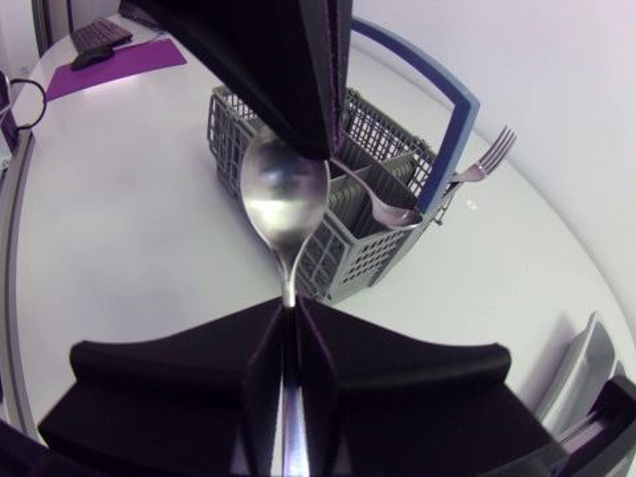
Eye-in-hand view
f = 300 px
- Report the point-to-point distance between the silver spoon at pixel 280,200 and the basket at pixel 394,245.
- 15 cm
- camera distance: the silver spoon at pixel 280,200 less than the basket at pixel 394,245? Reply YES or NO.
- YES
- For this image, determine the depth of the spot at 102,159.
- 33 cm
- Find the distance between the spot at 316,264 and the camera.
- 22 cm
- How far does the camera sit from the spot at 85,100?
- 41 cm
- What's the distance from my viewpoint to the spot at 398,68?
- 74 cm
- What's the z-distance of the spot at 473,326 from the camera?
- 30 cm
